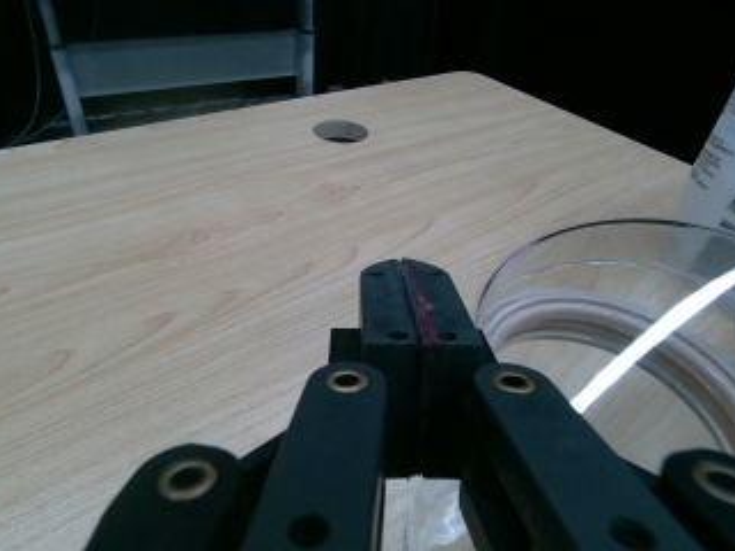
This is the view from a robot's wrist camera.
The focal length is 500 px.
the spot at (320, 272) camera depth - 29 centimetres.
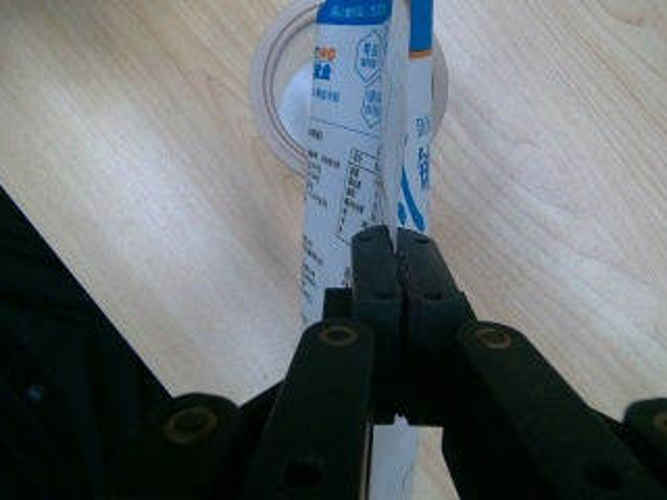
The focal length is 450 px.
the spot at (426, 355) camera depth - 8 centimetres.
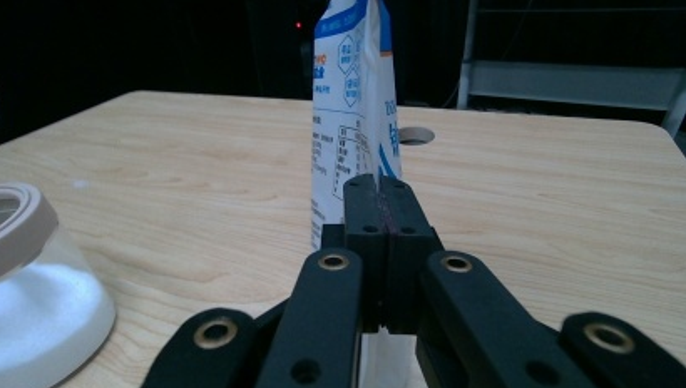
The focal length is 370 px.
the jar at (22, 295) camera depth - 17 centimetres.
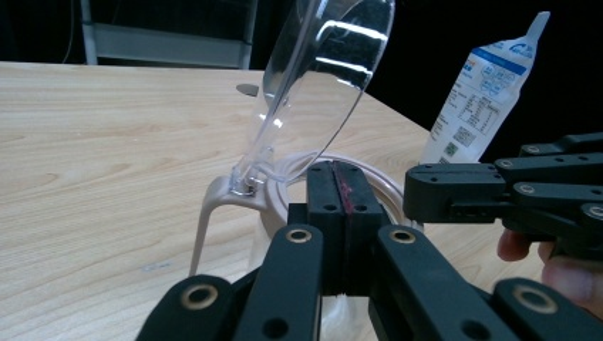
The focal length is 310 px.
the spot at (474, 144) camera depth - 31 centimetres.
